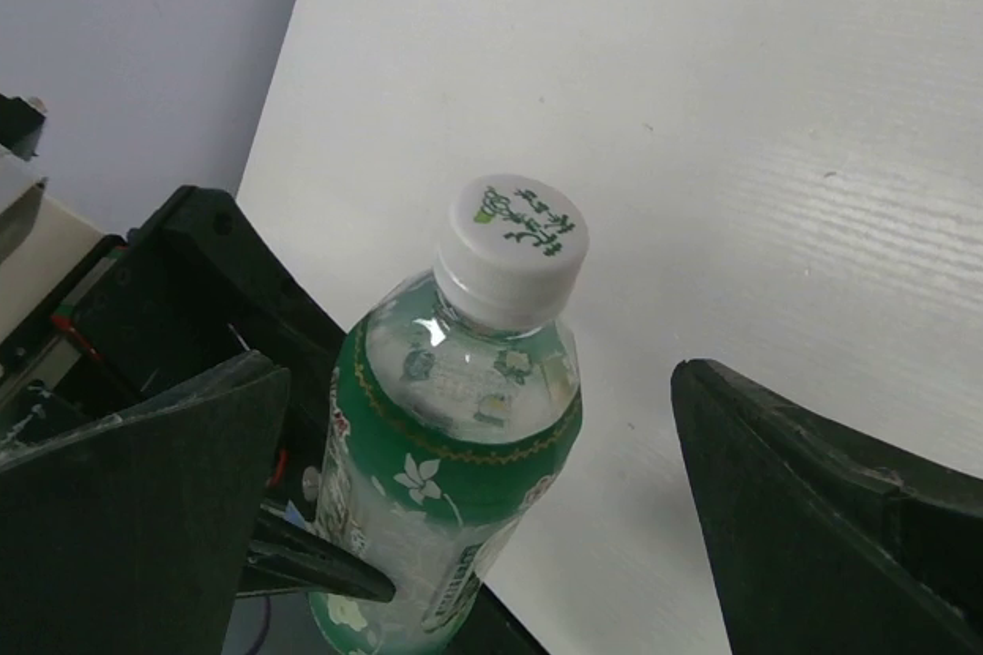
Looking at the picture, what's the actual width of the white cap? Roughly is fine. It measures about 0.03 m.
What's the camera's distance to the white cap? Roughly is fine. It's about 0.13 m away.
